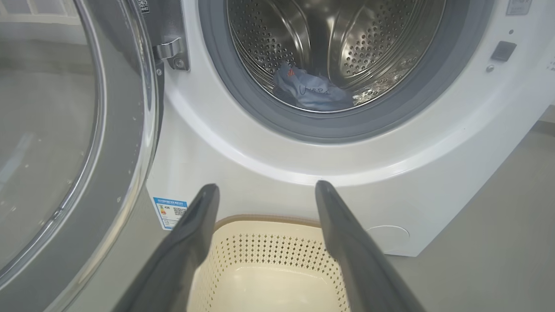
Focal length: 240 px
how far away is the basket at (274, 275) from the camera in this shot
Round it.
51cm
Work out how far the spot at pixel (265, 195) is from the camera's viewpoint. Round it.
43cm
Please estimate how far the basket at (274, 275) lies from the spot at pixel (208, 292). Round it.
14cm
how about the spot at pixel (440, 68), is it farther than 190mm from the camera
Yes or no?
Yes
